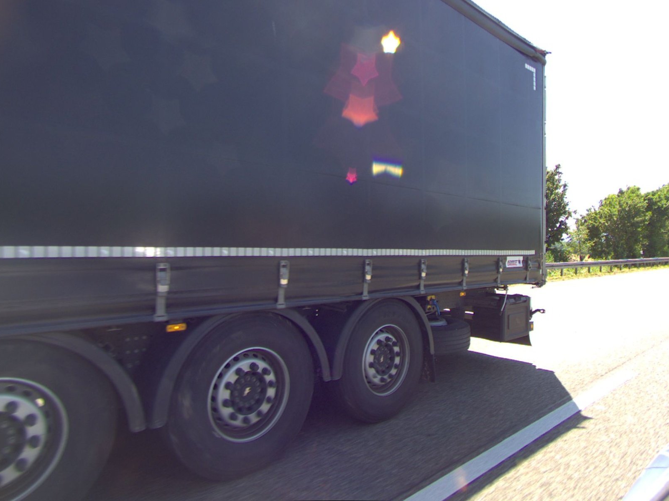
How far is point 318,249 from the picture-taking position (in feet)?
9.34

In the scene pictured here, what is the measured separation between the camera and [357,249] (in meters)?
3.09

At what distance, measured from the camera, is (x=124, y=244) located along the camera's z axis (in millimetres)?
2055

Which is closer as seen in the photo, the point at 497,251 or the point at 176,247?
the point at 176,247

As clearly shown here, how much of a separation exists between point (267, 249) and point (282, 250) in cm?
11

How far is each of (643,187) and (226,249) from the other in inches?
2056

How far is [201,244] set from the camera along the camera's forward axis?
235 centimetres

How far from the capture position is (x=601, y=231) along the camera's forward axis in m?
41.9

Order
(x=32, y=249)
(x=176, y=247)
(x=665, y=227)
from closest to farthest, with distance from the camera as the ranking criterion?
(x=32, y=249)
(x=176, y=247)
(x=665, y=227)

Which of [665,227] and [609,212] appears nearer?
[609,212]

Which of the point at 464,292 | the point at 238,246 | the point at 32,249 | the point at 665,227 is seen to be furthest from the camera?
the point at 665,227

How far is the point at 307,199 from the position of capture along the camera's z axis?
9.55 feet

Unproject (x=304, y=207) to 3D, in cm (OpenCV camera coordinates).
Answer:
(-21, -29, 289)

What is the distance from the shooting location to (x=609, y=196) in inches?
1831

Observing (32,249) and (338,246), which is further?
(338,246)

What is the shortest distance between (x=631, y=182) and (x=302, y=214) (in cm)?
5572

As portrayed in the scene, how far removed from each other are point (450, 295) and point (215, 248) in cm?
329

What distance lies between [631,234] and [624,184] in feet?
20.9

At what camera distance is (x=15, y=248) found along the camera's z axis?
6.00 ft

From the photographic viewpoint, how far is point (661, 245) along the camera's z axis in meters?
45.4

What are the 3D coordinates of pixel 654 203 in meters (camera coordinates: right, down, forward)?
(35.96, -5.08, 46.16)

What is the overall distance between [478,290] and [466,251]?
1.41 meters

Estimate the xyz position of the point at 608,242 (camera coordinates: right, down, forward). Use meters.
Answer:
(26.67, -0.78, 39.98)
